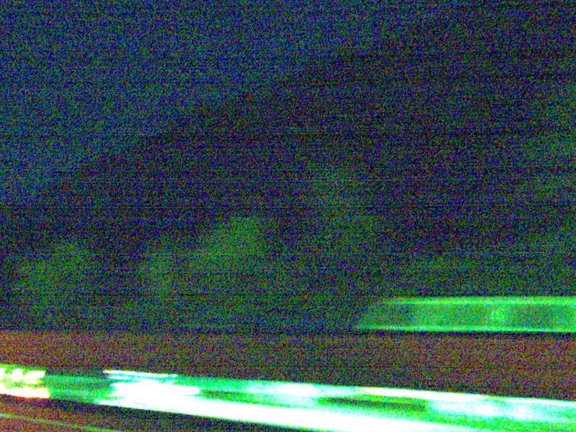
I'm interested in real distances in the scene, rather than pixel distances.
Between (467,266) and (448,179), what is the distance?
189 ft

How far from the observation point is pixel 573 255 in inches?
1053

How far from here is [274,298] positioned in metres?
30.4

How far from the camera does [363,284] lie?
28.5 m

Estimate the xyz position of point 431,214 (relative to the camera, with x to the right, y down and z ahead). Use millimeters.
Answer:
(14996, 117, 84666)

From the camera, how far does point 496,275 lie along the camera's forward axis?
25975 mm

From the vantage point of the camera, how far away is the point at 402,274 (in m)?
28.0

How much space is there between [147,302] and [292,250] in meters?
8.31

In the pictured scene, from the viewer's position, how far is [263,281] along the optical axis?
1300 inches

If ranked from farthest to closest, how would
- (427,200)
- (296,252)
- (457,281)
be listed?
(427,200), (296,252), (457,281)

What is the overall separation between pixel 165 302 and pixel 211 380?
17.7m

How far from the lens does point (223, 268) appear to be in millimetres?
31073

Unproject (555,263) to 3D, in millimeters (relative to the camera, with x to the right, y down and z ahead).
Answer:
(8398, 1612, 25867)

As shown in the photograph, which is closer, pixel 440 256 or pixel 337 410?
pixel 337 410

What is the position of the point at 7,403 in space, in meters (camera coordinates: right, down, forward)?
(-4.17, 2.72, 10.31)

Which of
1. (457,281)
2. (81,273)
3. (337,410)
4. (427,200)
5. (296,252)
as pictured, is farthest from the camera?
(427,200)

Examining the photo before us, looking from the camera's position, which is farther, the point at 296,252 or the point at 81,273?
the point at 81,273

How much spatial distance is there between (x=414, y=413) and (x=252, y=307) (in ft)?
89.8

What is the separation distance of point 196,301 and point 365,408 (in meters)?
30.7

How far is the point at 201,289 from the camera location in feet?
108

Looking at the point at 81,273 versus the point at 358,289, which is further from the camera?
the point at 81,273

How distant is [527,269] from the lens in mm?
26128

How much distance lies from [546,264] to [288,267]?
32.7 feet
